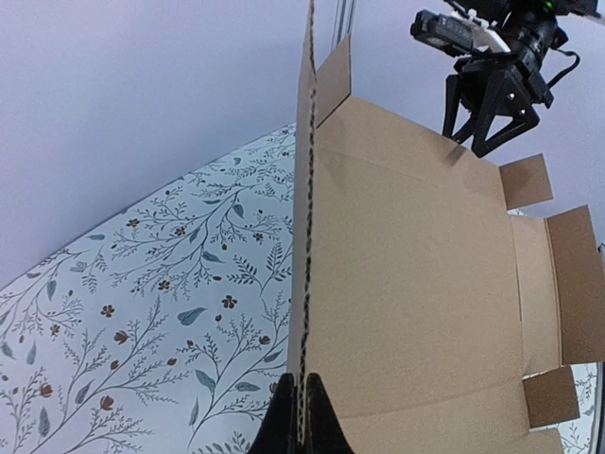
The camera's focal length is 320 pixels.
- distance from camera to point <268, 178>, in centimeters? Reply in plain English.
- Seen from the camera, point <268, 178> lies at a depth of 52.4 cm.
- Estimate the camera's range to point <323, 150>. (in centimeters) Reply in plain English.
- Seen from the camera, point <323, 150> lies at a depth of 22.4 cm.
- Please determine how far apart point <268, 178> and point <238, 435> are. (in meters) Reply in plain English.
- The actual distance between point <268, 178> and point <238, 435> is close to 0.480 m.
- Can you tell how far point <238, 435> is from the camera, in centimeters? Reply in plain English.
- The distance from the camera to point <238, 435> is 6.0 cm.
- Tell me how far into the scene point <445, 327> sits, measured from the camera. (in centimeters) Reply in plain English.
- From the lens, point <445, 327> is about 22.7 cm away.
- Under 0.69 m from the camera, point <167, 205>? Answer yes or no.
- yes
